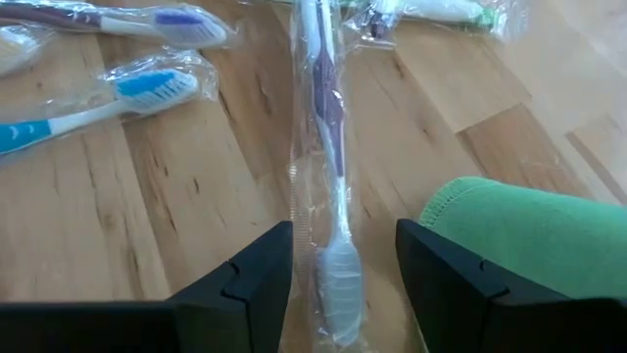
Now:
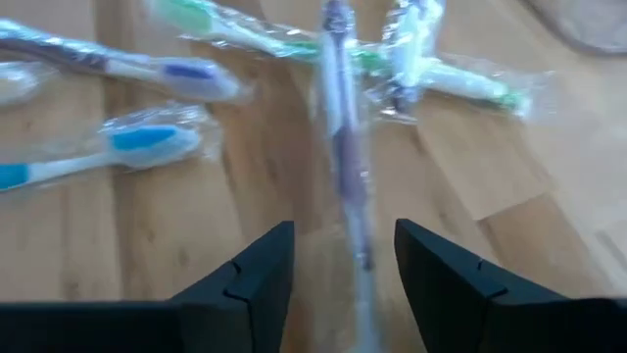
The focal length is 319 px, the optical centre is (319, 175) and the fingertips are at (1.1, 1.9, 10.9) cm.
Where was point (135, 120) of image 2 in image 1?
[135, 67]
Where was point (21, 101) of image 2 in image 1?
[29, 63]
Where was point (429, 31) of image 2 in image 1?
out of view
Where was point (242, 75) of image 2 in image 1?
[228, 18]
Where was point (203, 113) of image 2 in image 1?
[196, 56]
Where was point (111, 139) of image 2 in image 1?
[117, 88]
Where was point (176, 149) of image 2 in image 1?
[178, 92]
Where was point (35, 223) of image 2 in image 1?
[64, 169]
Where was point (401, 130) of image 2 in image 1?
[382, 56]
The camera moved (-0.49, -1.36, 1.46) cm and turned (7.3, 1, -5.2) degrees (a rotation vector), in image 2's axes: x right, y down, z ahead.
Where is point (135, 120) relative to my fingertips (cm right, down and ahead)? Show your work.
In image 1: (135, 67)
Lens distortion: small
Without the rotation = (135, 67) rotated by (-7.3, -1, 5.2) degrees = (143, 94)
Parallax in y = 94 − 120 = -26 px
Pixels from centre = 94 − 175 = -81 px
Depth = (focal length × move down − pixels from centre × move ahead) ÷ parallax = (319 × (-1.36) − (-81) × 1.46) ÷ (-26) = (-433.84 − (-118.26)) ÷ (-26) = -315.58 ÷ (-26) = 12.1 cm
Right of the camera = (x − centre x) × depth ÷ focal length = (135 − 319) × 12.1 ÷ 319 = -7.0 cm
Down from the camera = (y − centre y) × depth ÷ focal length = (120 − 175) × 12.1 ÷ 319 = -2.1 cm
Offset = (right, down, depth) − fingertips = (-7.0, -2.1, 12.1) − (1.1, 1.9, 10.9) = (-8.1, -4.0, 1.2) cm
Is that point where the fingertips would close? no
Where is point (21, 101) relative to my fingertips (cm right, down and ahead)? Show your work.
In image 1: (29, 63)
Lens distortion: small
Without the rotation = (29, 63) rotated by (-7.3, -1, 5.2) degrees = (40, 81)
Parallax in y = 81 − 101 = -20 px
Pixels from centre = 81 − 175 = -94 px
Depth = (focal length × move down − pixels from centre × move ahead) ÷ parallax = (319 × (-1.36) − (-94) × 1.46) ÷ (-20) = (-433.84 − (-137.24)) ÷ (-20) = -296.6 ÷ (-20) = 14.8 cm
Right of the camera ≈ -14.1 cm
Down from the camera ≈ -3.5 cm
Offset = (right, down, depth) − fingertips = (-14.1, -3.5, 14.8) − (1.1, 1.9, 10.9) = (-15.2, -5.4, 3.9) cm
Is that point where the fingertips would close? no
